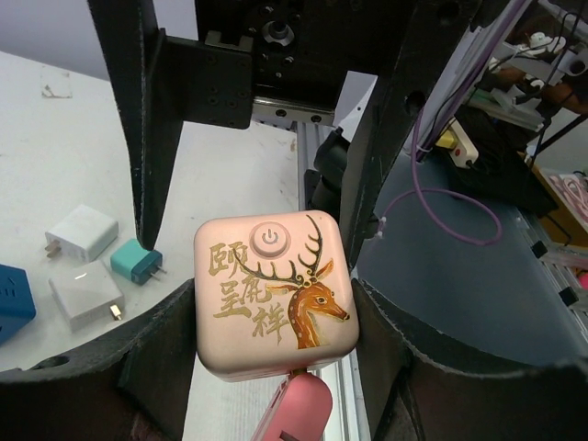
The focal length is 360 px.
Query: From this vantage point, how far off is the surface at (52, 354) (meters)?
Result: 0.345 meters
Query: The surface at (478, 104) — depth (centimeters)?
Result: 117.3 centimeters
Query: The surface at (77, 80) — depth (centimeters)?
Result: 65.9 centimeters
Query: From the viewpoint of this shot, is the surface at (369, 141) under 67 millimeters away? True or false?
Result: false
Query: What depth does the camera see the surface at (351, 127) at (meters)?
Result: 0.495 meters
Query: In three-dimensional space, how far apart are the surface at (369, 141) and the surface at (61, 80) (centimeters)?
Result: 71.2 centimeters
